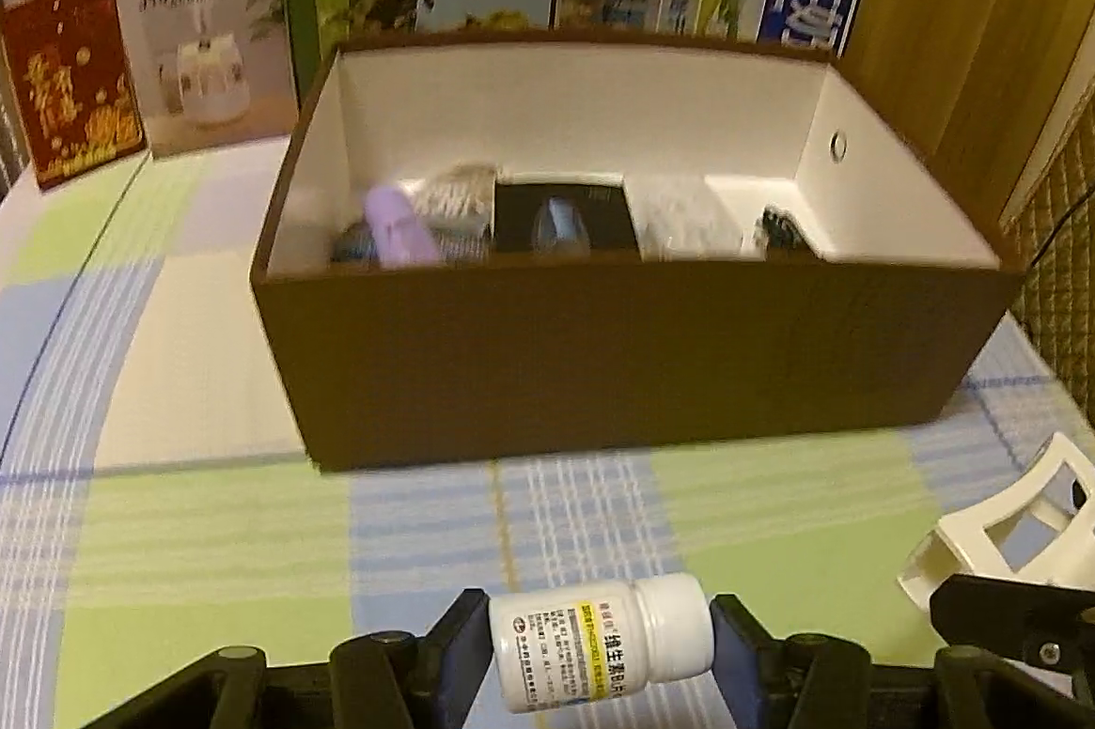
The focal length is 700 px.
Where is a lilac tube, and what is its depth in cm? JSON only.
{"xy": [403, 241], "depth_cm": 35.8}
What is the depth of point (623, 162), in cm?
48.0
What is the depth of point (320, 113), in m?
0.337
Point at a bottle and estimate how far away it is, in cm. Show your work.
Position in the image: (591, 640)
Edge pixels: (594, 583), (612, 696)
Size in pixels = sqrt((612 - 594)**2 + (696 - 583)**2) = 114 px
Physical size ~ 2.4 cm
Depth = focal length * physical size / size in pixels = 700 * 2.4 / 114 = 14.7 cm
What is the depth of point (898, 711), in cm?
8.9
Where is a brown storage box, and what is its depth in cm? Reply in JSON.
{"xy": [508, 356], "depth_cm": 27.7}
